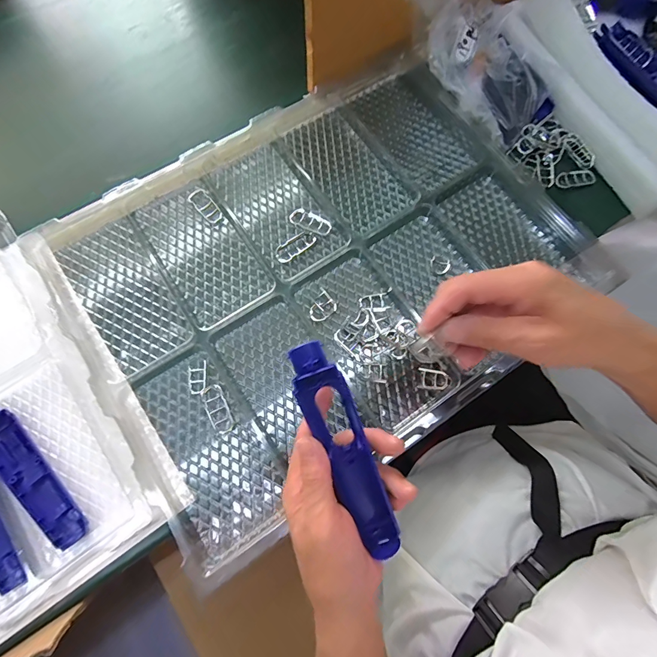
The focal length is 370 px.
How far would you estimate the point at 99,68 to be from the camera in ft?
2.116

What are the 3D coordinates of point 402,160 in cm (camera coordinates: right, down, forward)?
(9.8, -22.3, 49.0)

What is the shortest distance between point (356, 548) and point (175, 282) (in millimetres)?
338

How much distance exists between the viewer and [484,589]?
12.80 inches

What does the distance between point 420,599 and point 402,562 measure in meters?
0.038

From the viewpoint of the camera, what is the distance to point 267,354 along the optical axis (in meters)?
0.414

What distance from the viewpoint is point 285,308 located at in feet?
1.400

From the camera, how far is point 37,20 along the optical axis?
0.587 metres

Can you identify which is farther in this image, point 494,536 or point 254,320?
point 254,320

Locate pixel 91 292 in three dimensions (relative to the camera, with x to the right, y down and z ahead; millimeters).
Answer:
(-273, -41, 426)

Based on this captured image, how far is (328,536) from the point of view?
0.250 metres

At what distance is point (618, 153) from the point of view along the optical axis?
1.508 feet

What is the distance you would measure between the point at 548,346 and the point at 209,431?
1.055ft

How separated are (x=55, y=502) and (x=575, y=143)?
2.420 feet

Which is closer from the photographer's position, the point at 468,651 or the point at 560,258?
the point at 468,651

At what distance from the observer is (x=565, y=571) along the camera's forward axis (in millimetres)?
308

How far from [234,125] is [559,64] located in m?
0.568

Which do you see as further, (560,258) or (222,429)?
(560,258)

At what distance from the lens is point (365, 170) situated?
1.589 ft

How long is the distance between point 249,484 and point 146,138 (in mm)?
707

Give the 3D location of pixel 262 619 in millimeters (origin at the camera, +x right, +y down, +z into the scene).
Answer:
(-88, 392, 496)
